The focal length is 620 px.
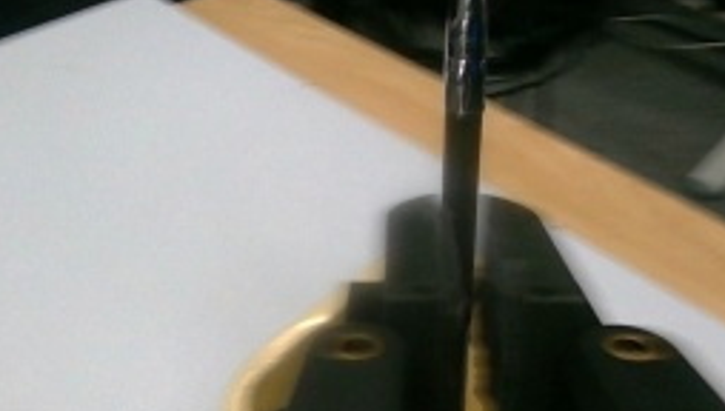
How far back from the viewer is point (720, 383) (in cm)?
26.5

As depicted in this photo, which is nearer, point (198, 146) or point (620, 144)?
point (198, 146)

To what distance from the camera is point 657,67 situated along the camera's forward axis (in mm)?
1675

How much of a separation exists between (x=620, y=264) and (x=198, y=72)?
305 millimetres

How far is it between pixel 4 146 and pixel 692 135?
1.480 m

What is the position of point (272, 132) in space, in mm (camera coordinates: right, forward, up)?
(-56, 394, 45)

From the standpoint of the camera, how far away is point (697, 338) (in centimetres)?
28.4

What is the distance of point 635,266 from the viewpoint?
0.343 meters

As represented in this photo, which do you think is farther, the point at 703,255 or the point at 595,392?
the point at 703,255

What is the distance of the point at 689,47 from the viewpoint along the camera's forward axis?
1.693m

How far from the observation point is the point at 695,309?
296 millimetres

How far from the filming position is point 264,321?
0.954ft

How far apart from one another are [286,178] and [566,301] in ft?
0.973

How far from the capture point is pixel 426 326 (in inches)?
3.13

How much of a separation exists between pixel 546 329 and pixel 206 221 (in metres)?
0.283

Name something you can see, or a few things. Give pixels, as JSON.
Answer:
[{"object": "pen", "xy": [463, 64]}]

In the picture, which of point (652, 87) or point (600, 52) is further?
point (600, 52)

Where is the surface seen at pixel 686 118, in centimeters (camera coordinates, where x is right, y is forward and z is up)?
(80.8, 150.5, 21.7)
